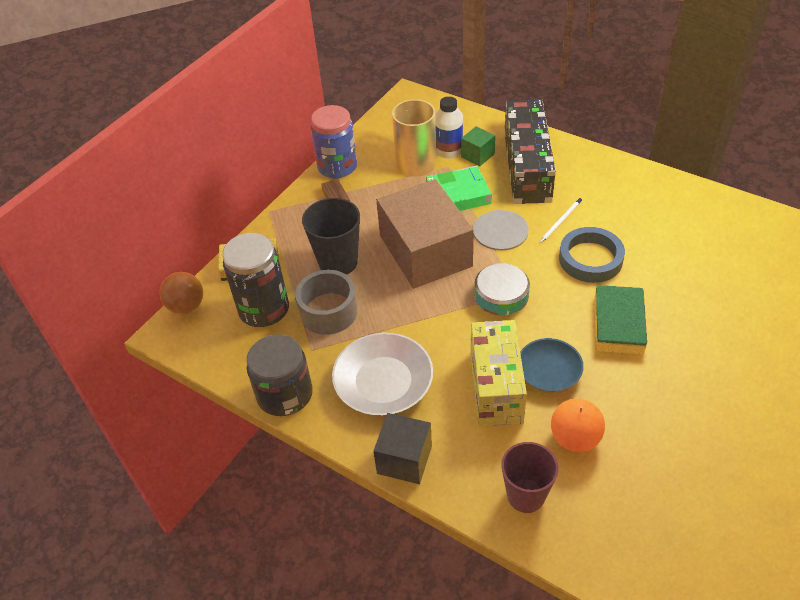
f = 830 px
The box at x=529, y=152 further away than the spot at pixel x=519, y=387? yes
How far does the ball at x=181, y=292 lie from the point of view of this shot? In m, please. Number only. 1.27
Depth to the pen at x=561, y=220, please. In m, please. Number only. 1.40
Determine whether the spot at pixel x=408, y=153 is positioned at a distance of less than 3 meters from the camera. yes
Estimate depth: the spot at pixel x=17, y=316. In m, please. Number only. 2.57
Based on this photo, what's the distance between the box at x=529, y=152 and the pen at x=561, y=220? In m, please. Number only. 0.13
